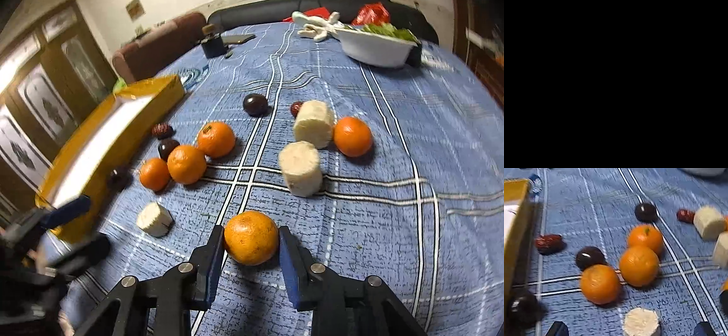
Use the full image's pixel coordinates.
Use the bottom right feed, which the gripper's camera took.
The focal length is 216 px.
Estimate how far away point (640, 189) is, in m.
0.334
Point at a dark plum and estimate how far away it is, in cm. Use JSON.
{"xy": [524, 307], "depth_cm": 15.2}
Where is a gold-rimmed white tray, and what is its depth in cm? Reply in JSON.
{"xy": [512, 245], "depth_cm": 18.3}
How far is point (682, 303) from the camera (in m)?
0.187
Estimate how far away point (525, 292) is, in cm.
15.9
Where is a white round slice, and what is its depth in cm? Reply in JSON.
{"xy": [642, 326], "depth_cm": 15.3}
